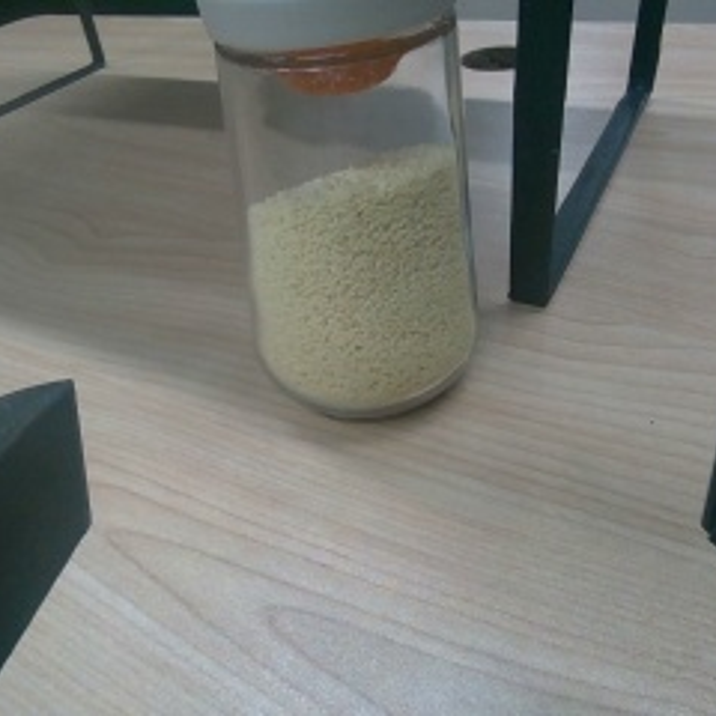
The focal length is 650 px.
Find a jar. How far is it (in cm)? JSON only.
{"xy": [338, 67], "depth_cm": 12.5}
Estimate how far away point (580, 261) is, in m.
0.232
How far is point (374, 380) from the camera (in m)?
0.168
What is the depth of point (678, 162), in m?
0.280
